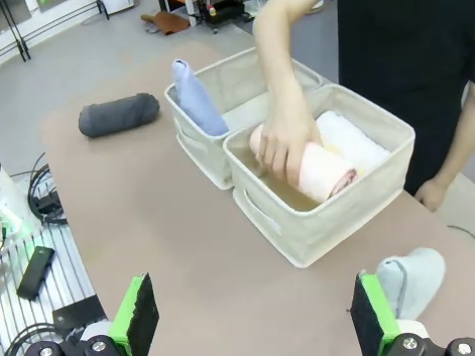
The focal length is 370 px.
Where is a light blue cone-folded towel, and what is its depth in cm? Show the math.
Position in the image: (199, 98)
Edges: (181, 109), (206, 93)
Size in the image = sqrt((206 - 181)**2 + (109 - 93)**2) = 30 px
Physical size ~ 6.0 cm
Distance = focal length * physical size / size in the image = 370 * 6.0 / 30 = 74.0 cm
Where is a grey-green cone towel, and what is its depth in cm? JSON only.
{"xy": [410, 280], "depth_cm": 39.8}
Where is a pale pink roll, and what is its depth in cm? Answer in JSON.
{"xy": [318, 170], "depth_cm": 55.7}
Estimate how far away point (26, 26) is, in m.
3.36
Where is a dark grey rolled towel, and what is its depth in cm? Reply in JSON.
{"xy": [118, 116], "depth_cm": 85.7}
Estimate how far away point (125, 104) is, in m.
0.86
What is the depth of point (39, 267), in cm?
81.1
